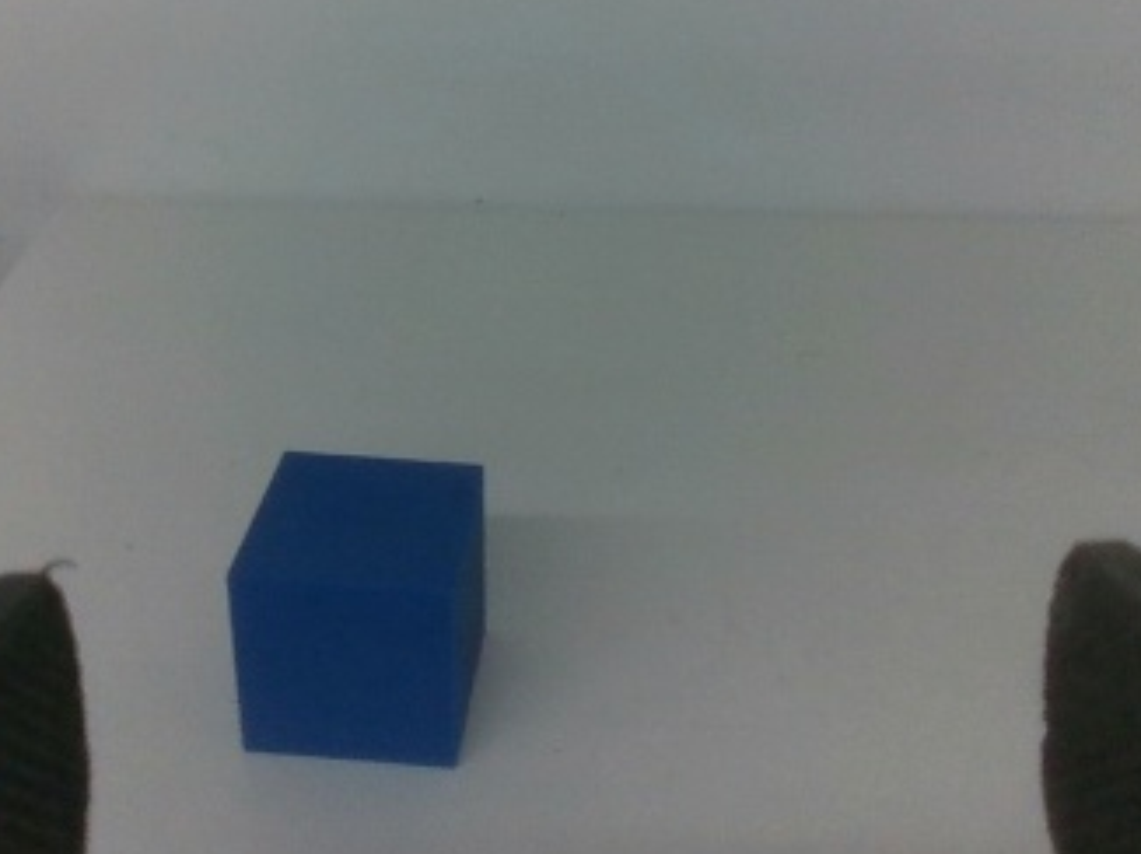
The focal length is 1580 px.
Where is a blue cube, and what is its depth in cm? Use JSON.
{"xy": [355, 603], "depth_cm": 34.3}
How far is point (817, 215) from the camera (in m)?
0.641
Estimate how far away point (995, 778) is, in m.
0.363
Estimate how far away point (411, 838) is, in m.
0.347
